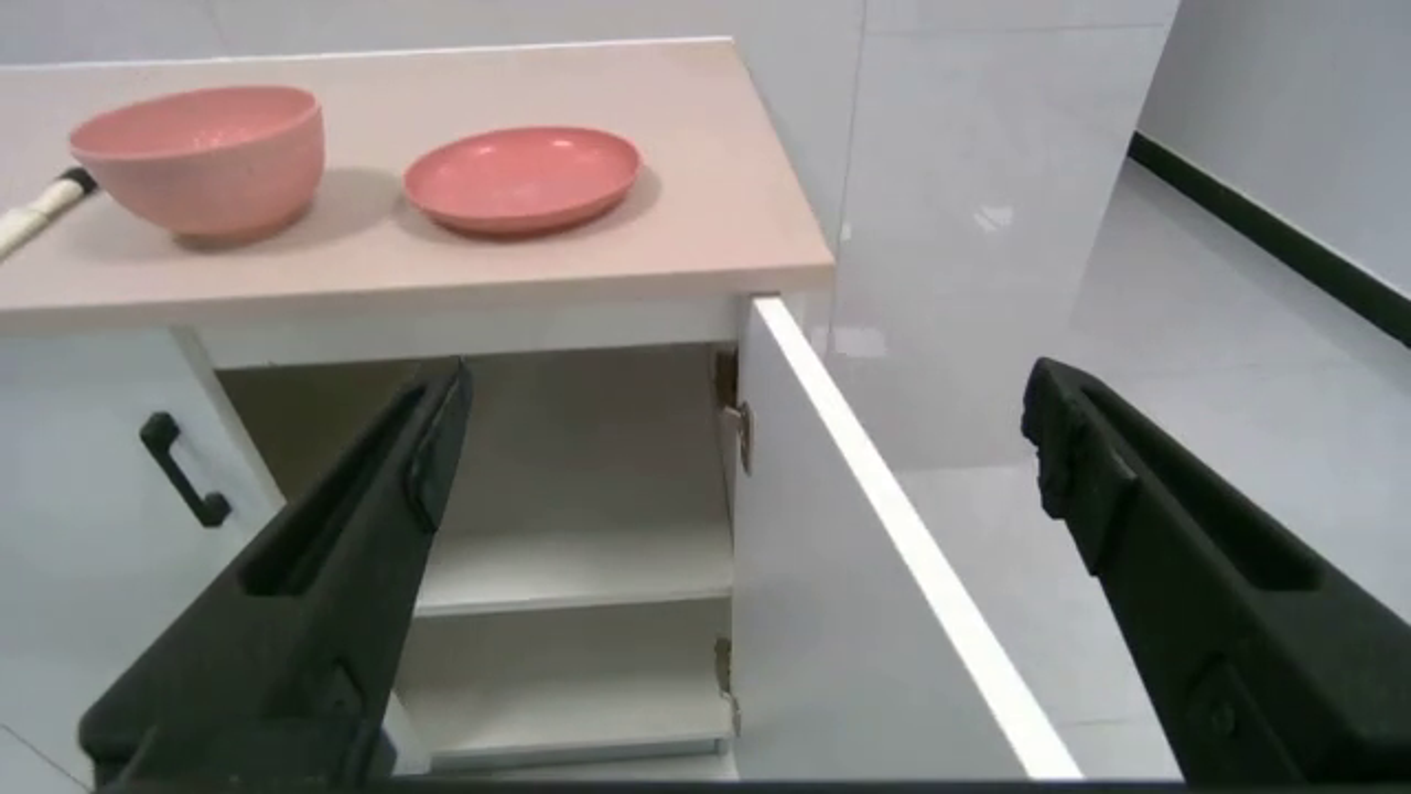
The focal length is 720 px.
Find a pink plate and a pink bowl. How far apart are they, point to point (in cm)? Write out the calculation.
Pink plate: at (521, 179), depth ≈ 53.9 cm
Pink bowl: at (203, 157), depth ≈ 40.8 cm
Gap across the image ≈ 15.1 cm
Depth gap = 53.9 − 40.8 = 13.1 cm
Total distance = √(gap across the image² + depth gap²) = √(15.1² + 13.1²) = 20.0 cm
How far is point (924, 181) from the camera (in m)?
1.027
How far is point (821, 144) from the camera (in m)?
0.986
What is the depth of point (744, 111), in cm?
64.1
